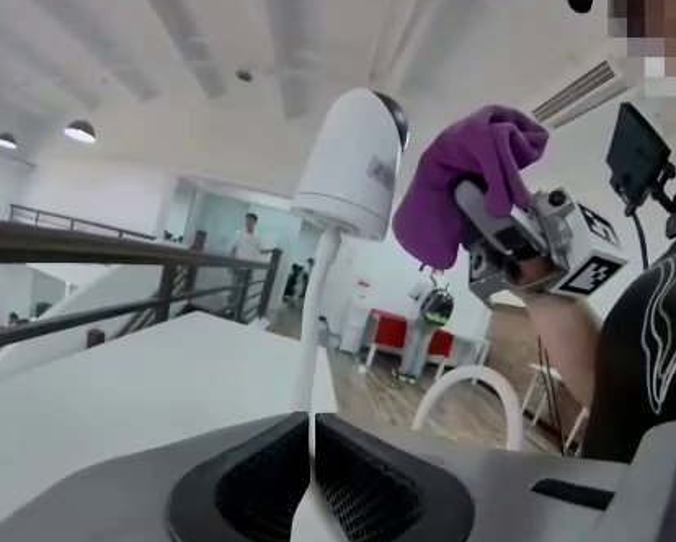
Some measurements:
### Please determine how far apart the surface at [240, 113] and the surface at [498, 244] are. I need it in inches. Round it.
approximately 215 inches

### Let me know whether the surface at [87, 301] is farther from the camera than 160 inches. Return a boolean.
false

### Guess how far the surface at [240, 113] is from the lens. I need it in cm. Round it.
approximately 423 centimetres

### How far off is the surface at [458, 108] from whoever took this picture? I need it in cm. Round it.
approximately 295 centimetres

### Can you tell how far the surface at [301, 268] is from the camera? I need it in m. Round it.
approximately 6.95 metres

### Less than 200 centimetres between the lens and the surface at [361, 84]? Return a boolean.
false

